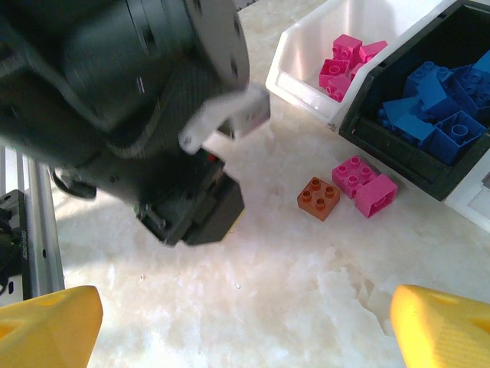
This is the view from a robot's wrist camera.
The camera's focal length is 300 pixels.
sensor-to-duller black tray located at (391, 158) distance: 28.6 cm
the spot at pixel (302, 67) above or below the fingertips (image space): above
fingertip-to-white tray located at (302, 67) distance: 37.5 cm
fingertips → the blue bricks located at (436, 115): 28.8 cm
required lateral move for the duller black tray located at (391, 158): right
